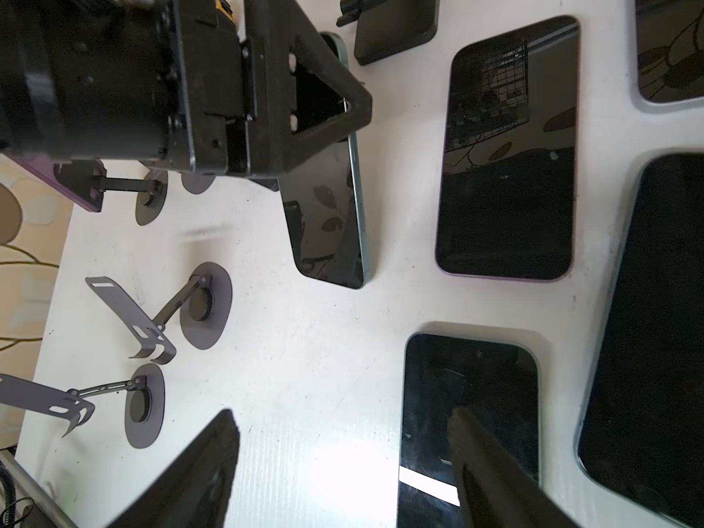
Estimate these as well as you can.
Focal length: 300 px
> Checking: how far is the spot at pixel (386, 83) from my camera right now, in centimeters? Answer in JSON.
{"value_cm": 24.1}
> From where this photo was taken, how far away is the spot at pixel (420, 449), in centimeters? Answer in JSON.
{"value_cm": 17.6}
> the depth at the spot at pixel (603, 93), in centimeters? Answer in JSON.
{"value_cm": 16.7}
> I need to know: is the spot at pixel (639, 117) over 30 cm from the camera? Answer in JSON.
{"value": false}
> Determine whether the spot at pixel (320, 377) is positioned farther from the camera than the spot at pixel (612, 349). Answer in JSON.
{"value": true}
> How far does the spot at pixel (342, 182) lie from the point of view of this shot, in centimeters? Answer in JSON.
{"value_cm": 18.6}
> Distance of the spot at pixel (420, 449) relative to the spot at pixel (612, 349), in centimeters? Answer in JSON.
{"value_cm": 10.8}
